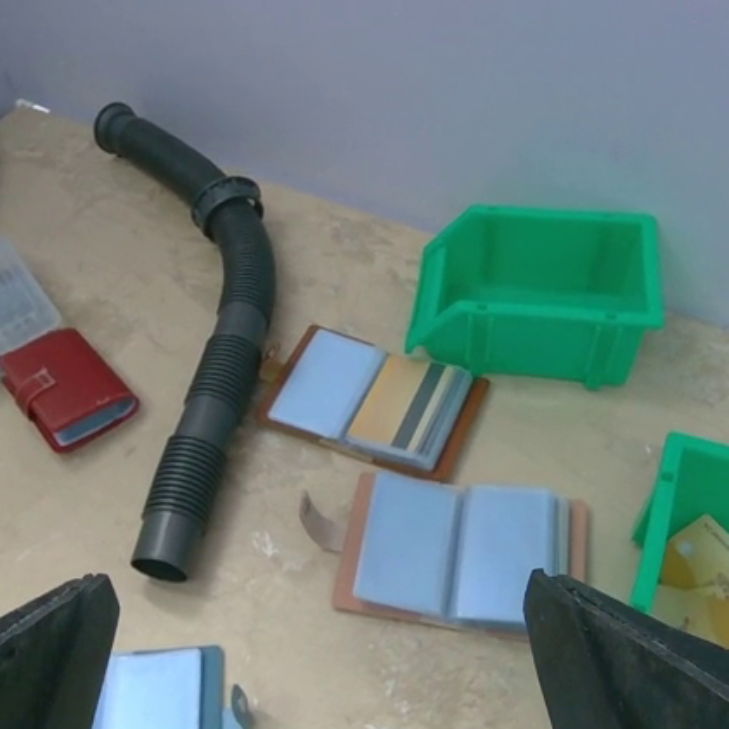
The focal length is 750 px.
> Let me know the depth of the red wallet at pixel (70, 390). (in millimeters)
589 millimeters or so.
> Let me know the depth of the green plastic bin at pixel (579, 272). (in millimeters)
628 millimeters or so.
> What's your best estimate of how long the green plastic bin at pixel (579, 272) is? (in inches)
Approximately 7.5 inches.
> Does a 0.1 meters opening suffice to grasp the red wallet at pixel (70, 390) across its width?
yes
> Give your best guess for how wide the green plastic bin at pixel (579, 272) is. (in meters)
Just about 0.134 meters.
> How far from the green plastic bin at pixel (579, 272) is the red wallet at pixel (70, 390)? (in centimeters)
Just about 42.6 centimeters.
